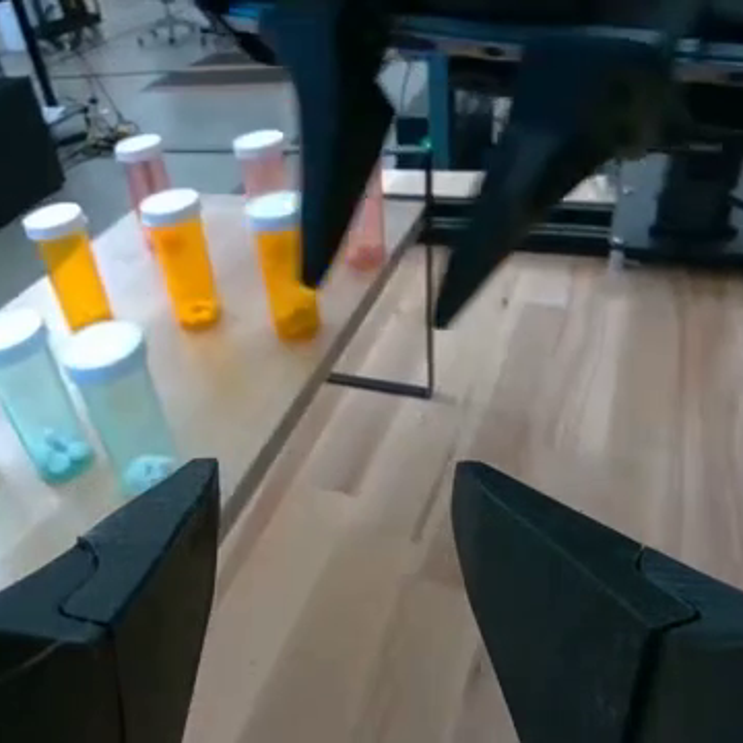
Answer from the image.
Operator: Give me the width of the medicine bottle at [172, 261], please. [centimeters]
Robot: The medicine bottle at [172, 261]: about 2.4cm.
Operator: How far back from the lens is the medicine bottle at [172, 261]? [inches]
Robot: About 12.0in.
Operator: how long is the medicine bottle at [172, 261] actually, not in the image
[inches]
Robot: Best guess, 2.6in.
